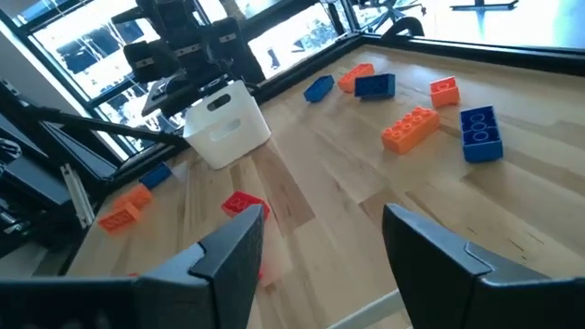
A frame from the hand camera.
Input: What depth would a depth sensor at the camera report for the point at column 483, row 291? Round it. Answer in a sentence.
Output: By my estimate, the point at column 483, row 291 is 6 centimetres from the camera.
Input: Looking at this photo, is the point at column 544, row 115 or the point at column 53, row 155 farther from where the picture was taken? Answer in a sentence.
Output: Of the point at column 544, row 115 and the point at column 53, row 155, the camera is farther from the point at column 53, row 155.
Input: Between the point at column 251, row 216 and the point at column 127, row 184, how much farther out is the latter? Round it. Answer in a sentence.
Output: The depth of the point at column 127, row 184 minus the depth of the point at column 251, row 216 comes out to 62 centimetres.
